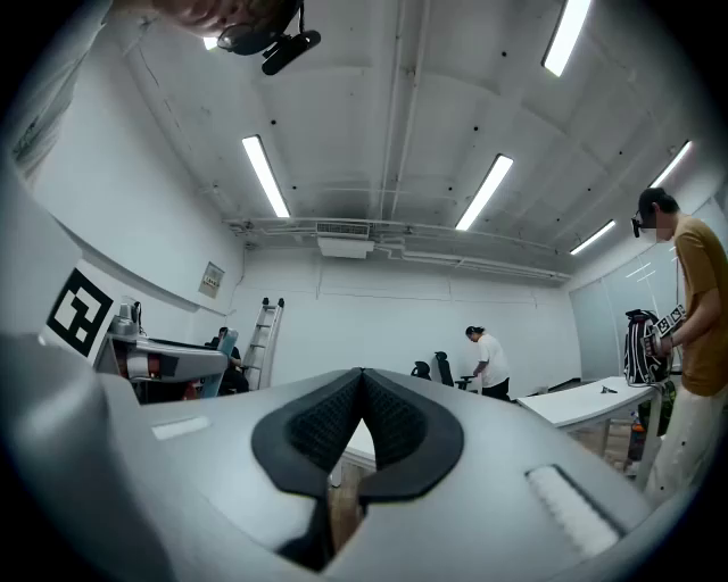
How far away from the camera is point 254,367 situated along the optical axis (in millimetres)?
8803

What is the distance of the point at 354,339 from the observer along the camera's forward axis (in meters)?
10.444

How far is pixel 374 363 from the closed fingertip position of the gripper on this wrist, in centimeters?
1077.7

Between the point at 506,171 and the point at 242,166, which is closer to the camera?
the point at 506,171

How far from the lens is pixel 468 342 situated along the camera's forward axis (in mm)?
10145

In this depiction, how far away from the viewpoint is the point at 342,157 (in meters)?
7.405

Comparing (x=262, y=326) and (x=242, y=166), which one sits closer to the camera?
(x=242, y=166)

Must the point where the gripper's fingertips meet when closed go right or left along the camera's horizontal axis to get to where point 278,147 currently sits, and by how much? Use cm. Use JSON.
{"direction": "left", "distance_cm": 406.1}

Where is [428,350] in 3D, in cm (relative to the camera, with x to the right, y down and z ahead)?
(417.1, 401.4, 1005.9)

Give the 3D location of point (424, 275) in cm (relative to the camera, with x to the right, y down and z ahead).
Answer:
(459.6, -78.5, 1211.0)

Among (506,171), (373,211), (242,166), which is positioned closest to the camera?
(506,171)

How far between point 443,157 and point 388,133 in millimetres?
3287

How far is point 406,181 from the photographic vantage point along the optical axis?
870.9 centimetres

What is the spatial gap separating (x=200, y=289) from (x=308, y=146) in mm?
10481

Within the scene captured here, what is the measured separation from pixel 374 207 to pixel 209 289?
1201.2cm

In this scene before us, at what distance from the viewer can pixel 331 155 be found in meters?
7.281

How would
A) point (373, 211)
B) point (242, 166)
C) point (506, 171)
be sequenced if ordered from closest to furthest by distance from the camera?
point (506, 171) → point (242, 166) → point (373, 211)

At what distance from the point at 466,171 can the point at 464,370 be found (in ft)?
38.667

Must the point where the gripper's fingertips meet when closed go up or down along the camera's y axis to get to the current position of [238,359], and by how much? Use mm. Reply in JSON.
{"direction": "down", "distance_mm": 4069}

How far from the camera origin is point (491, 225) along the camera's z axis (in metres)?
11.044

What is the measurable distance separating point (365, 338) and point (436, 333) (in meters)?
4.562

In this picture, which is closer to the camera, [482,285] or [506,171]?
[506,171]

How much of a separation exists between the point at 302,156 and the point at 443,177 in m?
7.605

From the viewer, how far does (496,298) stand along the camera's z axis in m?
11.293

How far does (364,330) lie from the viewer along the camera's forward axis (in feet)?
34.976

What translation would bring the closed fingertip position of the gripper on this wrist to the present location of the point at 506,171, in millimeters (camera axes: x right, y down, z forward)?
(5359, -4310, 4471)

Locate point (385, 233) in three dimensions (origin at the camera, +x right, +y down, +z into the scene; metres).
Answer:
(1.544, -3.459, 10.985)
